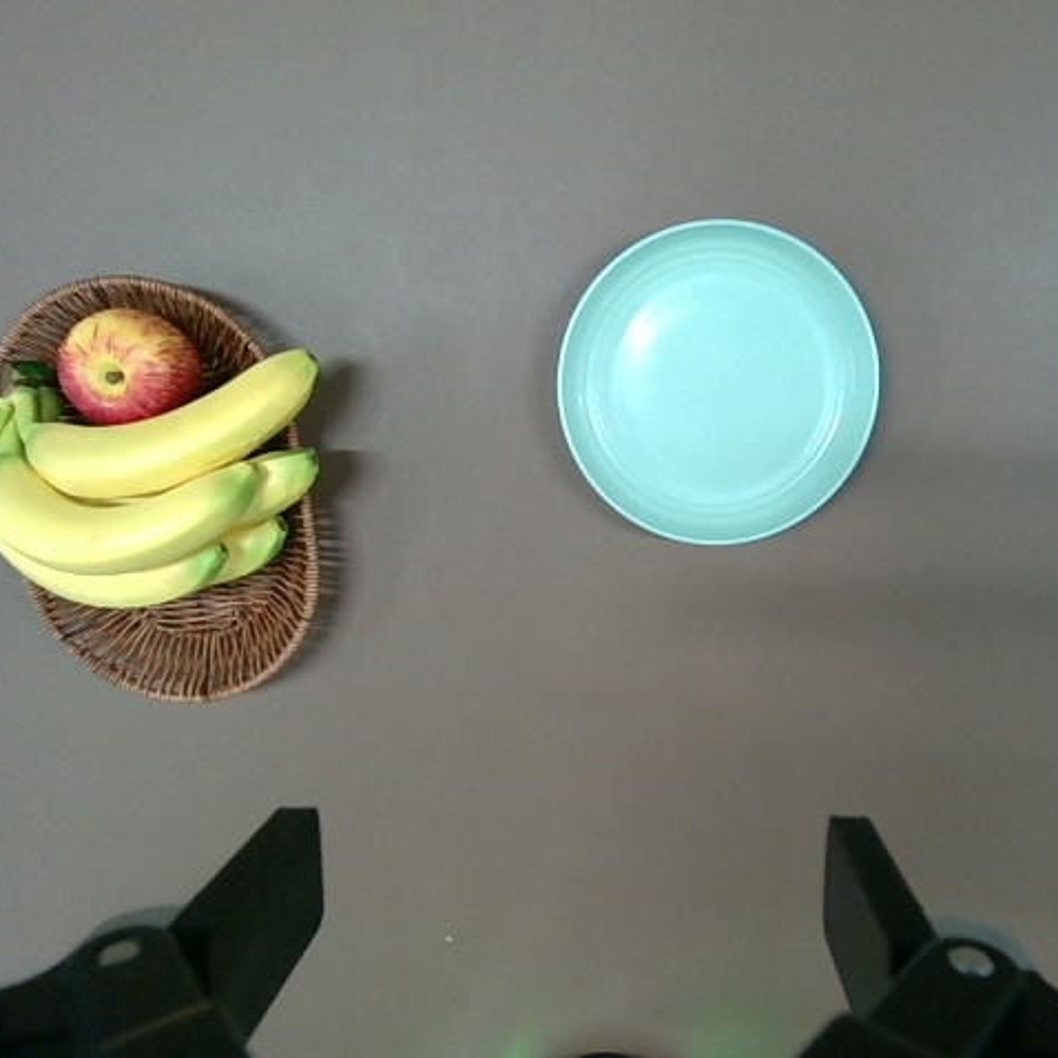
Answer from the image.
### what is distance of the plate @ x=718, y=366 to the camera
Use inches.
Approximately 21.5 in

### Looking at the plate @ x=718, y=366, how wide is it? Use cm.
Approximately 19.7 cm

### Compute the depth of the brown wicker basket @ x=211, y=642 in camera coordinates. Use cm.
Approximately 59.7 cm

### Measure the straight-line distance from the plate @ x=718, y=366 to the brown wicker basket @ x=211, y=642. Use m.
Approximately 0.397 m

